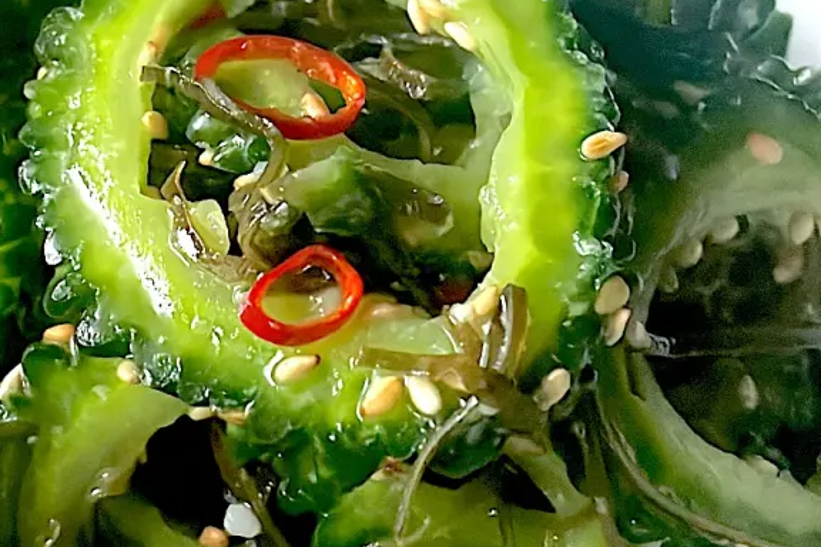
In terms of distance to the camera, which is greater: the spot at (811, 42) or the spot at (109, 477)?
the spot at (811, 42)

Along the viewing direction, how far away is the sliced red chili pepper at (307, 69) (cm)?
around 15.1 centimetres

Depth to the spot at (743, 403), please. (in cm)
around 15.0 centimetres

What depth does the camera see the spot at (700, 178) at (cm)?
around 14.6 centimetres

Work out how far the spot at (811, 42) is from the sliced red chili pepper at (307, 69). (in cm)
around 5.0 centimetres

